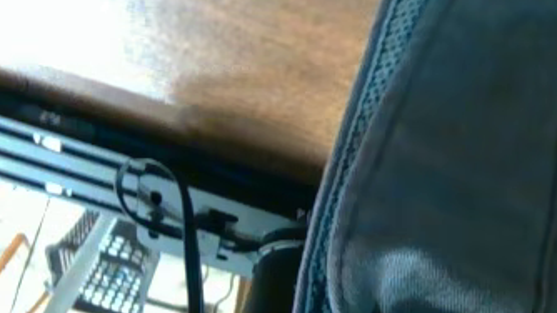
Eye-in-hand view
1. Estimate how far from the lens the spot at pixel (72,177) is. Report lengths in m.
approx. 0.315 metres
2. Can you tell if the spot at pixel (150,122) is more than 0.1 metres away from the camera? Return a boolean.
true
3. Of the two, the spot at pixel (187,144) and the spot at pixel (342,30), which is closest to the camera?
the spot at pixel (342,30)
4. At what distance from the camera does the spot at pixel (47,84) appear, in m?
approx. 0.290 metres
